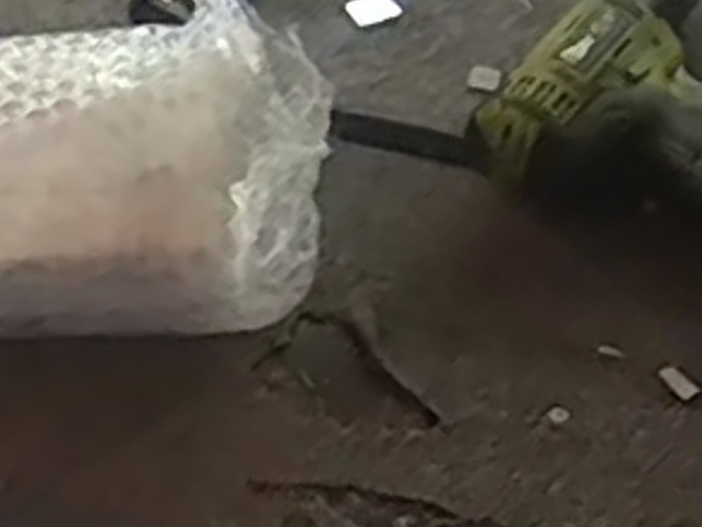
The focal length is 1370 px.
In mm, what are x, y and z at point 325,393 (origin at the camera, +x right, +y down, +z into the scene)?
(-10, 52, 563)

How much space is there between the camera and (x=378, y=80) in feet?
2.220

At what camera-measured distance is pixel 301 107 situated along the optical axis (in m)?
0.575

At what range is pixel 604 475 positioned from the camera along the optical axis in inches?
21.28

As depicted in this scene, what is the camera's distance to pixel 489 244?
23.58 inches

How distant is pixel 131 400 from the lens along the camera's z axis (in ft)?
1.857

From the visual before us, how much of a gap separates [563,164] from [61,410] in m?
0.234

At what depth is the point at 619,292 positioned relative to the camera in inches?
23.18

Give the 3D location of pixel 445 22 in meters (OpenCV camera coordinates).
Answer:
(0.050, -0.126, 0.711)

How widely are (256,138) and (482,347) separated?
5.02 inches

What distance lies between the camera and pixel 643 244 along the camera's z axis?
0.597 m

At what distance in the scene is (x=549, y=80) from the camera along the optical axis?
600mm

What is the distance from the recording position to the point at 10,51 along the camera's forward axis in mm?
559

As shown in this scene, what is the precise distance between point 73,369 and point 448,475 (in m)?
0.159

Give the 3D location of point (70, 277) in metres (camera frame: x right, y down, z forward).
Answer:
(-0.107, 0.005, 0.540)
